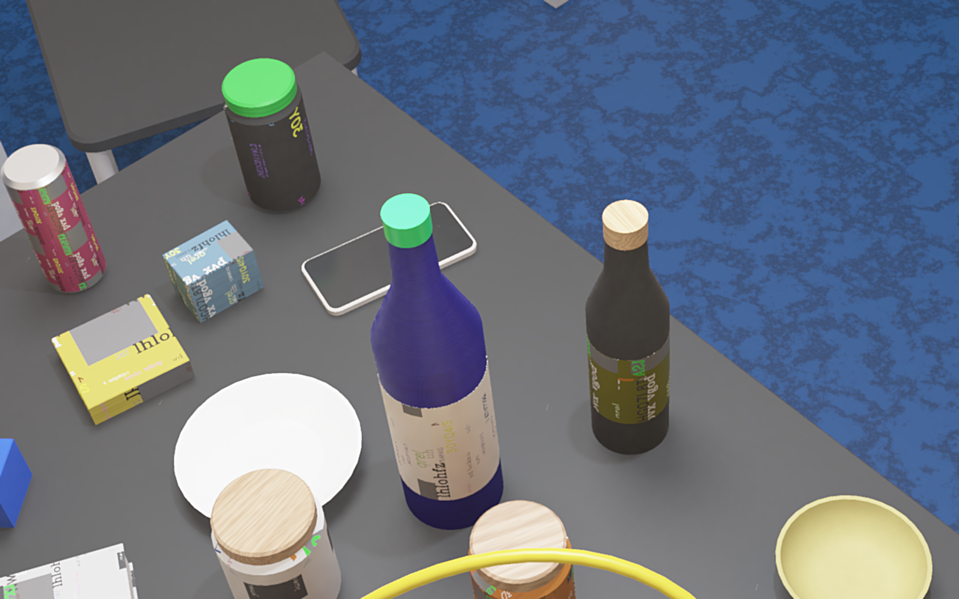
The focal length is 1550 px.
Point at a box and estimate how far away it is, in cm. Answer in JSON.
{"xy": [123, 359], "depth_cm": 126.2}
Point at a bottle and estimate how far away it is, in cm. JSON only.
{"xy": [628, 338], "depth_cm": 107.9}
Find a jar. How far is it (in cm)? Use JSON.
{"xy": [271, 134], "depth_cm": 131.6}
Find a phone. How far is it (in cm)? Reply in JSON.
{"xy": [368, 263], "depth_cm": 132.8}
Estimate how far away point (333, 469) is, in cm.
118.4
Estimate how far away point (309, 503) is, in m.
1.05
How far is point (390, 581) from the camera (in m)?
1.13
